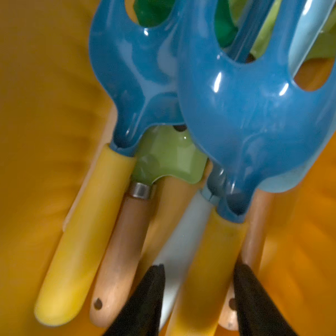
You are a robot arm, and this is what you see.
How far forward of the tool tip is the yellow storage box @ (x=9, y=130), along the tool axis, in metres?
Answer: Approx. 0.019 m.
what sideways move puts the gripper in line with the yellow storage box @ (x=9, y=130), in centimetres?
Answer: 8.2 cm to the left.
